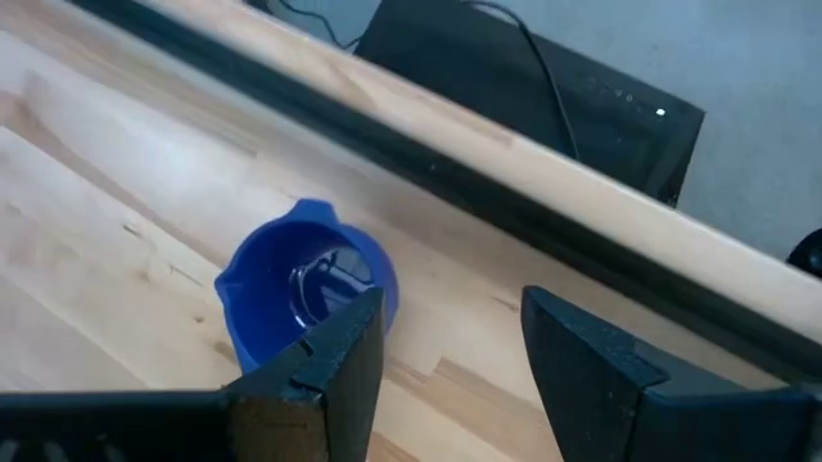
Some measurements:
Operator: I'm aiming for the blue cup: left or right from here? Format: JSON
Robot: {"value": "left"}
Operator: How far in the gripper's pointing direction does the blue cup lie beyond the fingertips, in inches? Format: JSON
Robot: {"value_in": 4.0}
